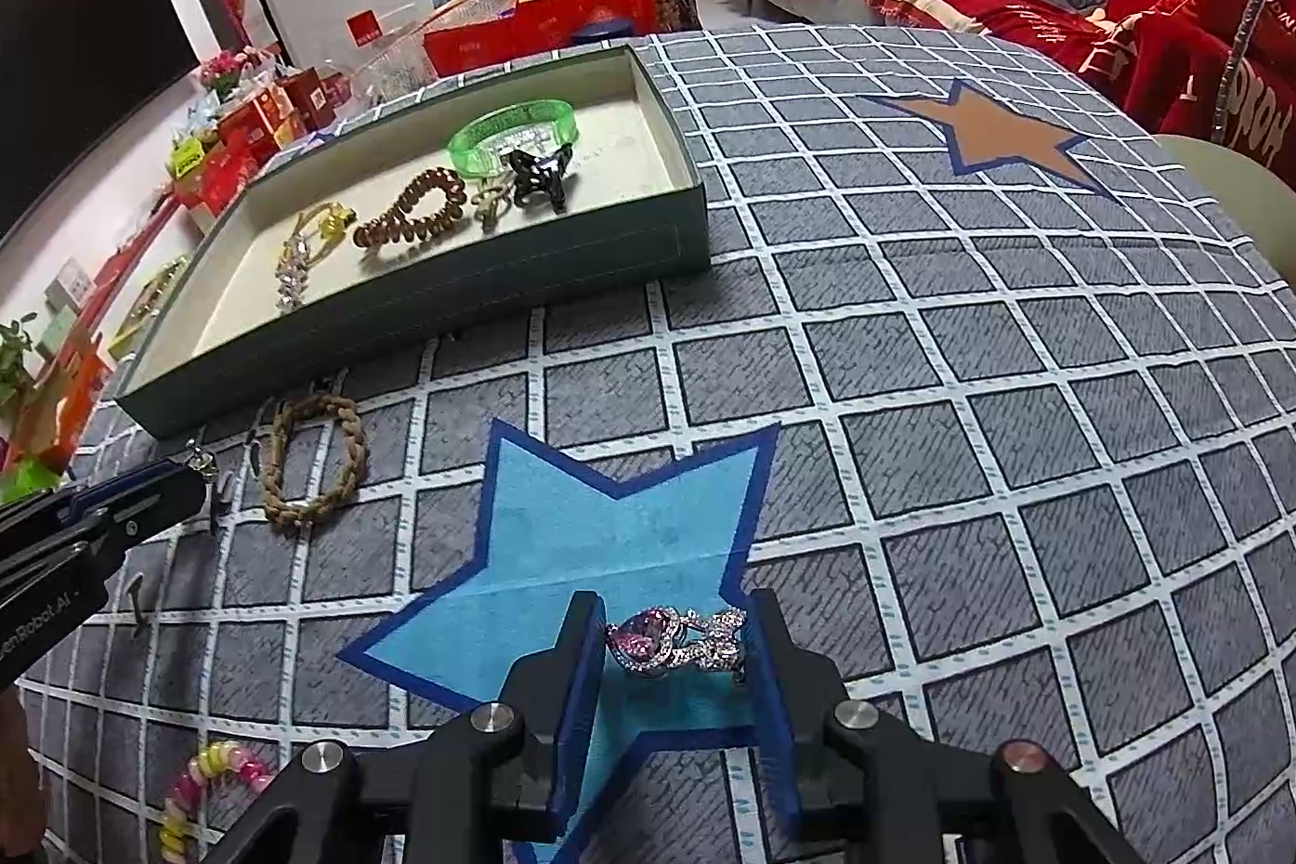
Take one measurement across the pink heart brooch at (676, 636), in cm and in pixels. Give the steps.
Physical size ≈ 1.3 cm
Endpoints: (676, 609), (676, 668)
Apparent size = 668 - 609 = 59 px
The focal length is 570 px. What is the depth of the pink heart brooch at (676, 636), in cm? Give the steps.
Depth = focal length × physical size / apparent size = 570 × 1.3 / 59 = 12.6 cm
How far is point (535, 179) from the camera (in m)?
0.232
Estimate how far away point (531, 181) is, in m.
0.232
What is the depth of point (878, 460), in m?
0.151
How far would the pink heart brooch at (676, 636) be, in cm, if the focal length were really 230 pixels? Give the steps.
Depth = focal length × physical size / apparent size = 230 × 1.3 / 59 = 5.1 cm
